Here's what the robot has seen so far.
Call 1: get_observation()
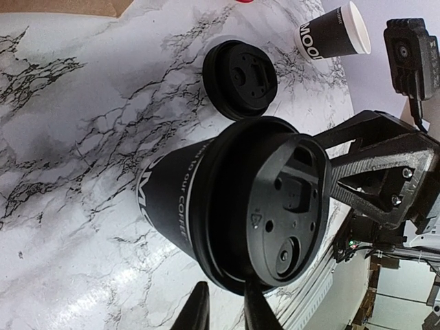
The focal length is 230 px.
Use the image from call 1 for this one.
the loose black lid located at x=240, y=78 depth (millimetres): 216
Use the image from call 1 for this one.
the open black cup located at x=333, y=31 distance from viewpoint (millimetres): 273
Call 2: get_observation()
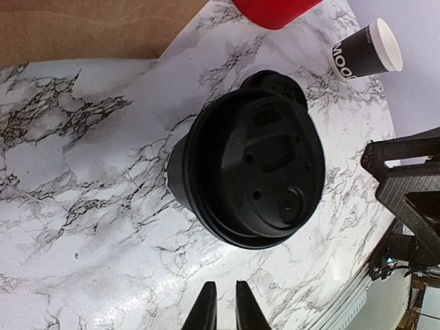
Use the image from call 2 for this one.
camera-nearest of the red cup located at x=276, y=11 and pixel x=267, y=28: red cup located at x=276, y=11
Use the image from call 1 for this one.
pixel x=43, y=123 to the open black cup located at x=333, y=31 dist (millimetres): 364
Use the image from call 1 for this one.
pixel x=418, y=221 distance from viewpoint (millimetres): 123
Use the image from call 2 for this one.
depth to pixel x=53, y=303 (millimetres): 147
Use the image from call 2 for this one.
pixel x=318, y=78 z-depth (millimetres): 320
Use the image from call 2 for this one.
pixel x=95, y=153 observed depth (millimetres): 177
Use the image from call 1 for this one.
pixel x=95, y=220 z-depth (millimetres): 150
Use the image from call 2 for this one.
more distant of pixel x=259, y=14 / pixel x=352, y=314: pixel x=352, y=314
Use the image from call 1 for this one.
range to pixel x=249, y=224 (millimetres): 86
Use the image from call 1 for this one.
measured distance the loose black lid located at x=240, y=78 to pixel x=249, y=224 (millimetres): 171
